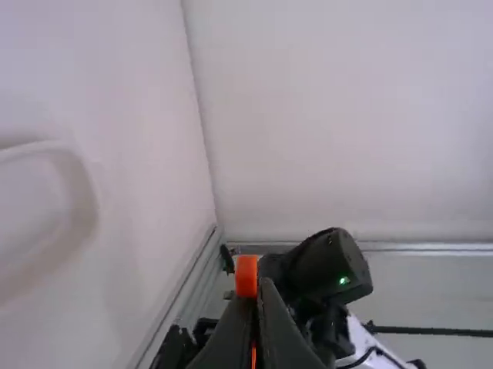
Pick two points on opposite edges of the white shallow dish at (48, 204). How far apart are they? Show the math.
Physical size ≈ 15.0 cm
Edges: (48, 141), (48, 273)
Size in pixels = 273 - 141 = 132 px
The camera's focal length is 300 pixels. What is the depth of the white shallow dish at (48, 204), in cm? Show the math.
Depth = focal length × physical size / size in pixels = 300 × 15.0 / 132 = 34.1 cm
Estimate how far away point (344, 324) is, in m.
0.36
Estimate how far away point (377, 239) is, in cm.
94.8
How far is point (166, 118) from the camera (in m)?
0.69
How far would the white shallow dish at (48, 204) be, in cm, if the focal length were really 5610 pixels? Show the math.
Depth = focal length × physical size / size in pixels = 5610 × 15.0 / 132 = 637.5 cm
